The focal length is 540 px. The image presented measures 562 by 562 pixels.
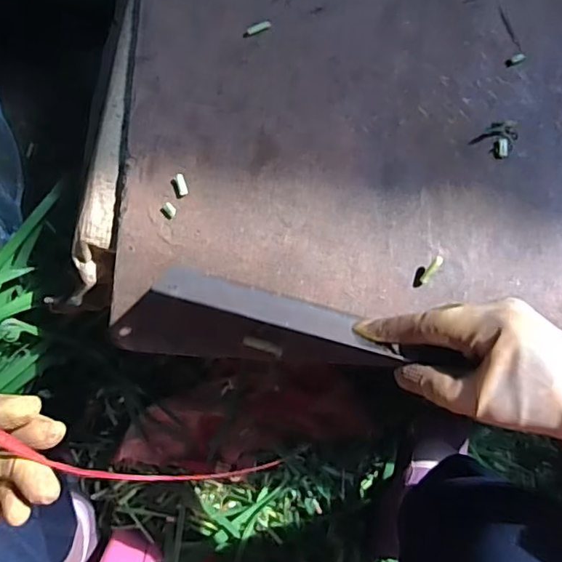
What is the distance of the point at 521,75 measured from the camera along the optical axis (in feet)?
1.495

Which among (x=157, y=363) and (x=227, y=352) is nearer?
(x=227, y=352)

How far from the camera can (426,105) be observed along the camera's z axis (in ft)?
1.475

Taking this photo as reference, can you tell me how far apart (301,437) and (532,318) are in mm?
415

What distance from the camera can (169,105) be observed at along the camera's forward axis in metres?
0.441

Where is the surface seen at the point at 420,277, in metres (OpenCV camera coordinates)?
(0.109, -0.004, 0.430)

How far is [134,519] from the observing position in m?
0.682

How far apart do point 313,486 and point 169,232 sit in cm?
41.6

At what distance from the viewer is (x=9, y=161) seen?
0.609m

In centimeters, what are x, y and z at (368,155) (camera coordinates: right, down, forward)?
(7.1, -10.3, 44.1)

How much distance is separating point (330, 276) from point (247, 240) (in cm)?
7.2

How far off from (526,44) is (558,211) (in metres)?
0.145

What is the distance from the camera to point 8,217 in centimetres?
60.2

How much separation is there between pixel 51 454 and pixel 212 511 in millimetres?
217

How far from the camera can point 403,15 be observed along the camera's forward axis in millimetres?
459

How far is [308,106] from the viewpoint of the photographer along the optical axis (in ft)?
1.461

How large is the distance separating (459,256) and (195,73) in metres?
0.261

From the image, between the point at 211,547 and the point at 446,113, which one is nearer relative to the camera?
the point at 446,113

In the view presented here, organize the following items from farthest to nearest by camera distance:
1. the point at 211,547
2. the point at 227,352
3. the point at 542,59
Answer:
the point at 211,547, the point at 542,59, the point at 227,352

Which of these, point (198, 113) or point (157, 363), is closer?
point (198, 113)

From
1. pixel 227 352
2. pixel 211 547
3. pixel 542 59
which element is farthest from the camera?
pixel 211 547

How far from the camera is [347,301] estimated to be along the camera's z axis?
0.428 metres

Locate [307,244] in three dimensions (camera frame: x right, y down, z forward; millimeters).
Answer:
(20, -30, 431)
